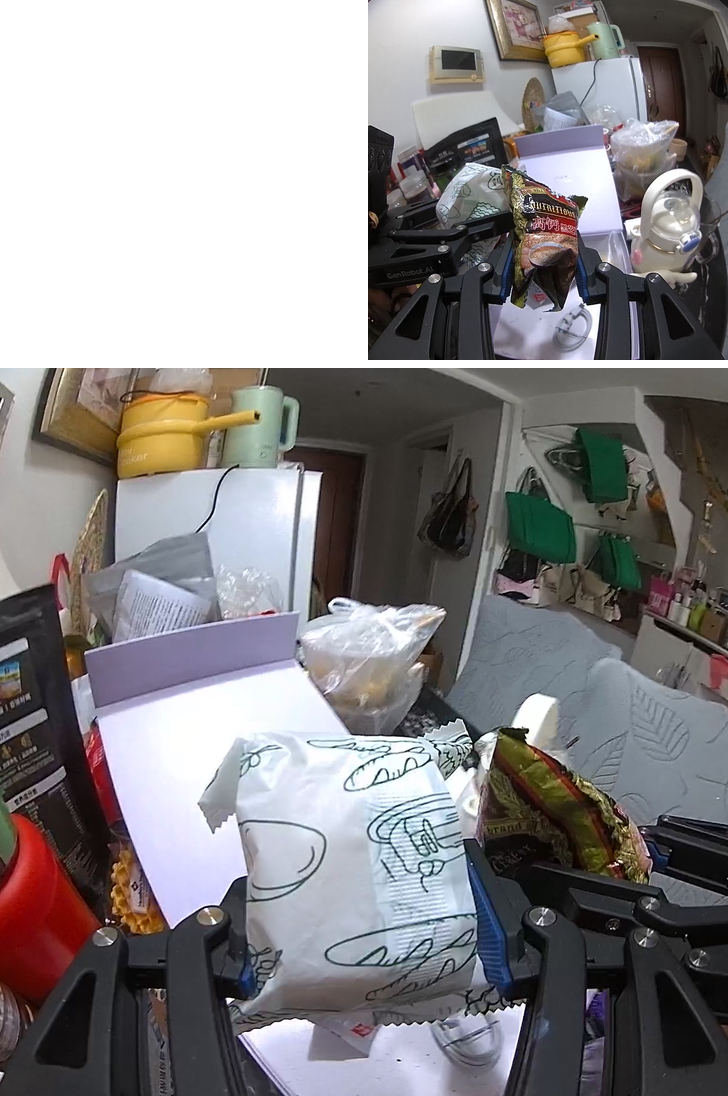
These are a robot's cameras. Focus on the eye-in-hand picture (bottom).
The Euclidean distance from the white snack bag seen at 350,871 to the white fridge seen at 253,533 measures 35.8 inches.
From the viewpoint of this photo, the white snack bag seen at 350,871 is 2.7 inches away.
The camera's distance to the white fridge seen at 253,533 comes out to 30.5 inches.
